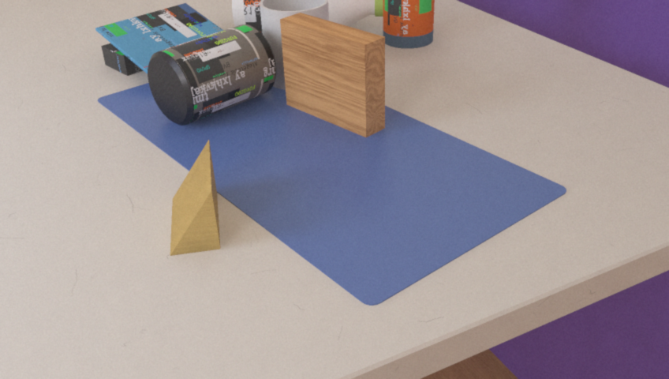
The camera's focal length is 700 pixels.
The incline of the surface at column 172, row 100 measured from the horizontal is 90 degrees.
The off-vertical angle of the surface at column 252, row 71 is 8 degrees.
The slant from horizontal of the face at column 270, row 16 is 90 degrees.
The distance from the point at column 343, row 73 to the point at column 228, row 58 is 12 cm.
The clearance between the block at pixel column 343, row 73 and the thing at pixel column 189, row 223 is 15 cm.
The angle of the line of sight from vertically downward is 58 degrees.
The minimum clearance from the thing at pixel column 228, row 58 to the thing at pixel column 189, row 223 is 11 cm.
